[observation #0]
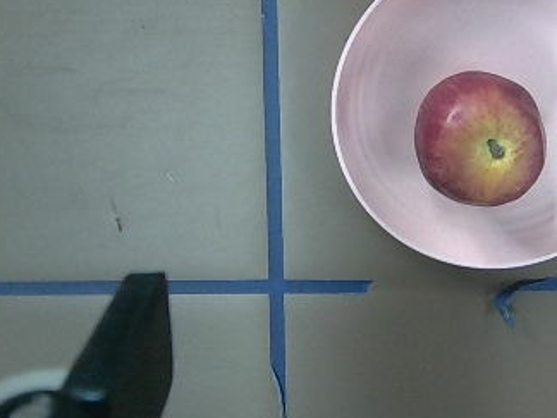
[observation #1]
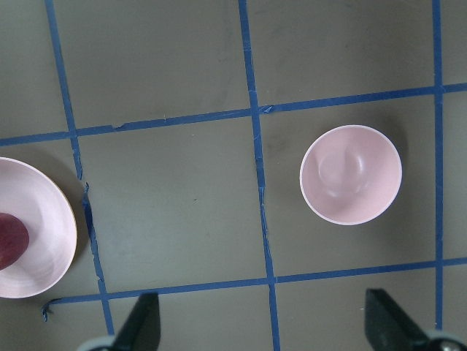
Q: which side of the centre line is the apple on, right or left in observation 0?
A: right
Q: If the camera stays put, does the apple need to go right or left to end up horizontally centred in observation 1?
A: right
